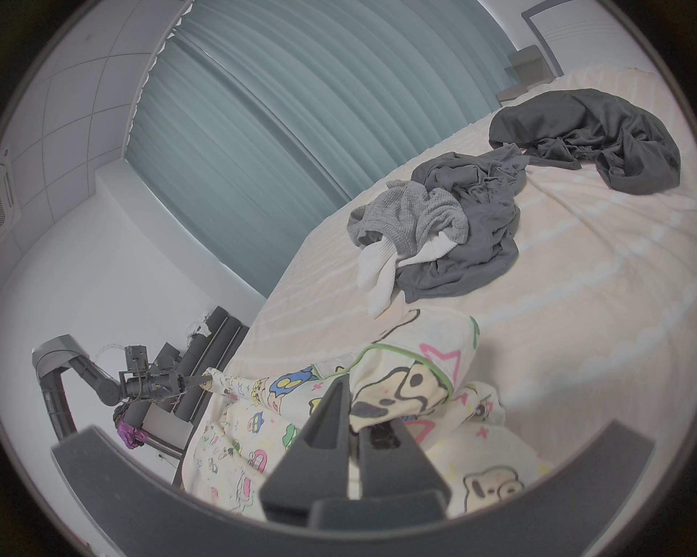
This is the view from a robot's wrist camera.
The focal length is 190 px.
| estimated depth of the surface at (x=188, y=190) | 144.6 centimetres |
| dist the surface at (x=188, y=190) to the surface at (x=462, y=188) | 230.6 centimetres |
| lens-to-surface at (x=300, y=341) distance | 37.6 centimetres |
